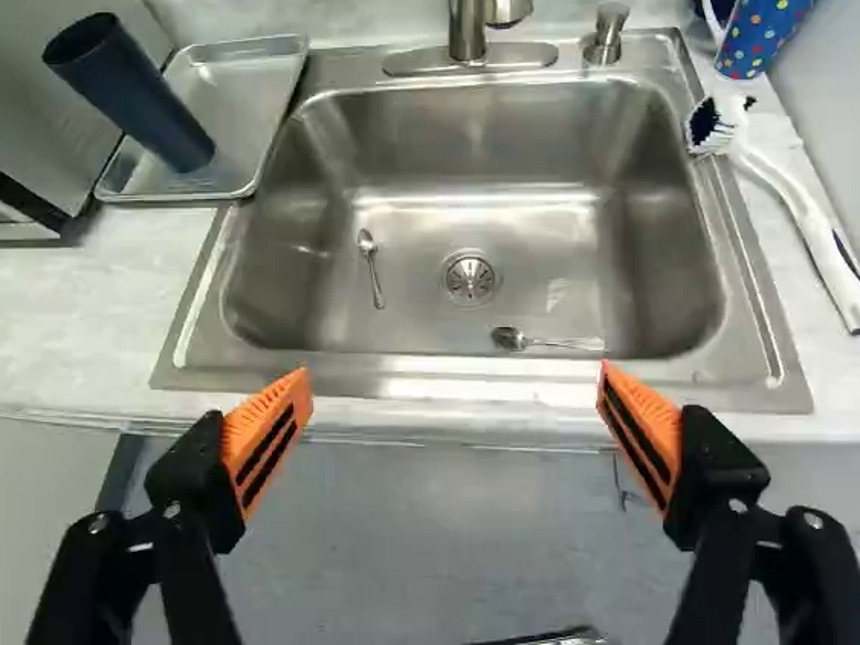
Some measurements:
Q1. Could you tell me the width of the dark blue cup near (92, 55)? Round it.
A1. 8 centimetres

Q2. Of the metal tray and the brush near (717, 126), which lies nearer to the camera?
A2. the brush

